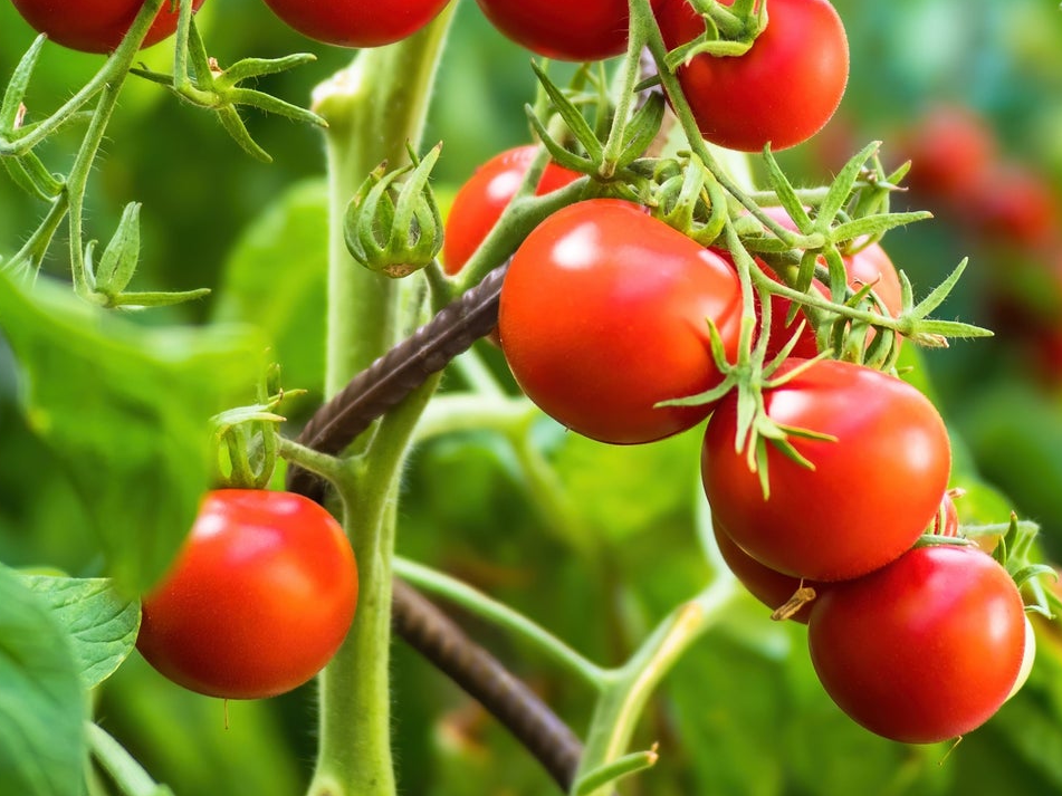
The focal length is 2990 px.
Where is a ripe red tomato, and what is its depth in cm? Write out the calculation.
Location: (830, 472)
Edge pixels: (711, 511), (945, 434)
Span in the image = sqrt((945 - 711)^2 + (511 - 434)^2) = 246 px
Physical span ≈ 3.7 cm
Depth = focal length * physical span / span in the image = 2990 * 3.7 / 246 = 45.0 cm
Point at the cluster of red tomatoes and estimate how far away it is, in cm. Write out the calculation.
Location: (782, 472)
Edge pixels: (482, 169), (1011, 692)
Span in the image = sqrt((1011 - 482)^2 + (692 - 169)^2) = 744 px
Physical span ≈ 11.3 cm
Depth = focal length * physical span / span in the image = 2990 * 11.3 / 744 = 45.4 cm
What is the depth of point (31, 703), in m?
0.417
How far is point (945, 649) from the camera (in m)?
0.459
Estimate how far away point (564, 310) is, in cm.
44.7
